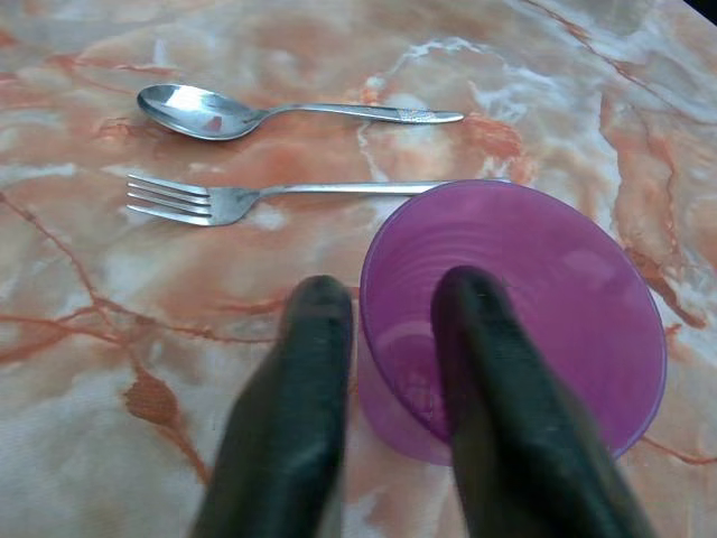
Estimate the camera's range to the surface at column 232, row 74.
27.6 centimetres
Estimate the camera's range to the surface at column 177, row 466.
15.0 centimetres
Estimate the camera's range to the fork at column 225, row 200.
21.6 centimetres
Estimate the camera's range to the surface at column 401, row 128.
27.1 centimetres
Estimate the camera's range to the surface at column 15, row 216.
19.5 centimetres
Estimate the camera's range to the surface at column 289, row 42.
30.7 centimetres
